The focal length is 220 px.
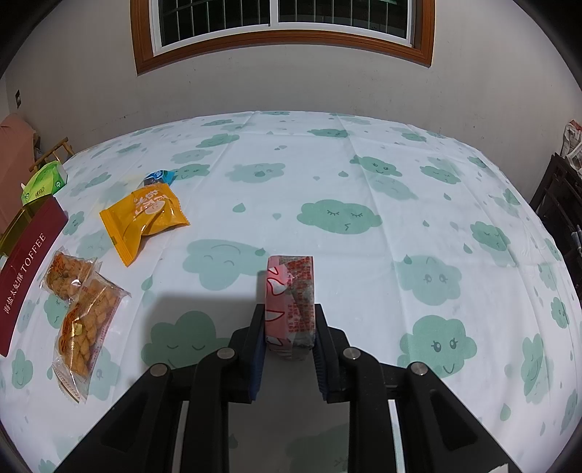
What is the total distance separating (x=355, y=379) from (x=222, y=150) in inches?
12.25

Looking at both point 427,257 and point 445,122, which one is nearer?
point 427,257

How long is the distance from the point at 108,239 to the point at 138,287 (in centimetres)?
8.8

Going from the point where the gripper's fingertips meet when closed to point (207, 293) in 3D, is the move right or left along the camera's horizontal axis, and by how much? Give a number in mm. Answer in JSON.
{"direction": "left", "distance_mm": 54}

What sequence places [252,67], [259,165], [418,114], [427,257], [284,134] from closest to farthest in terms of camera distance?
[427,257], [259,165], [284,134], [252,67], [418,114]

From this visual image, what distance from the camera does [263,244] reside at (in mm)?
168

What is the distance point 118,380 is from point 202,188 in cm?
19.7

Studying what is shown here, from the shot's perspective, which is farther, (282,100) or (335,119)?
(282,100)

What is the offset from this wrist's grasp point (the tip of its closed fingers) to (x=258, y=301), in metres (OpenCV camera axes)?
(-0.019, -0.005, 0.008)

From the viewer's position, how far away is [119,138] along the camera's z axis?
44.4 centimetres

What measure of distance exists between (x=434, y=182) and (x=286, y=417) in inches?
11.70

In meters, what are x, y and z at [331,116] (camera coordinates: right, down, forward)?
(0.093, -0.278, 0.396)

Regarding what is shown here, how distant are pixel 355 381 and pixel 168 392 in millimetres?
64

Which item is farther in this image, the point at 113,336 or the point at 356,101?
the point at 356,101

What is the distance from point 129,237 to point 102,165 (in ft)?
1.102

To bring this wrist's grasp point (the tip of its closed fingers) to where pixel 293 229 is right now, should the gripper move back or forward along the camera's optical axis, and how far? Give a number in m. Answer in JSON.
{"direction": "forward", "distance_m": 0.048}

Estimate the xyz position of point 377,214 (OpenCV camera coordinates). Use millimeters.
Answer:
(82, -34, 190)

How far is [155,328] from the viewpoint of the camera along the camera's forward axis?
12.3cm

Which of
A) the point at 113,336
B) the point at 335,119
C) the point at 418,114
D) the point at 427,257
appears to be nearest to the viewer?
the point at 113,336

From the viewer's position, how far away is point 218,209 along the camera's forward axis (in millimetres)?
196

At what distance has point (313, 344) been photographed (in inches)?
3.73

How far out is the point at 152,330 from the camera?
121 millimetres

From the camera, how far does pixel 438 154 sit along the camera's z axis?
0.302 m

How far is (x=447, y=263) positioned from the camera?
0.153 meters

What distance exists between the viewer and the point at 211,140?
316mm

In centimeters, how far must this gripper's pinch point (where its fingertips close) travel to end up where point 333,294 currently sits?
3.2

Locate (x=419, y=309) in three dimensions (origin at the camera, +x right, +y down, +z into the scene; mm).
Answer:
(90, 39, 129)
